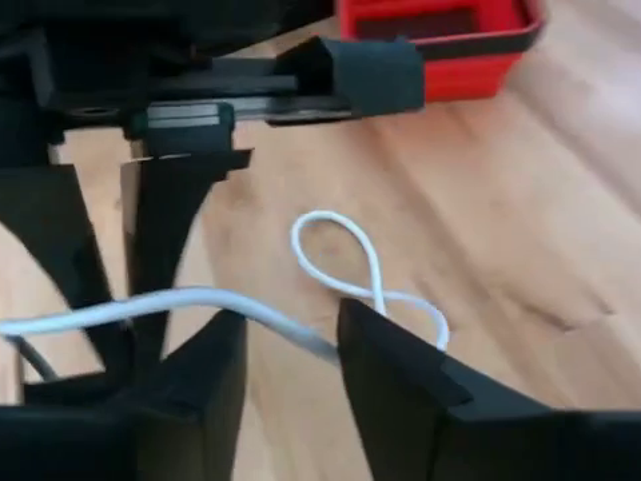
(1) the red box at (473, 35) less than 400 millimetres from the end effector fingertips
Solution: yes
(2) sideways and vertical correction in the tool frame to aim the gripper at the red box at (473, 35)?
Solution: 110 millimetres right, 83 millimetres up
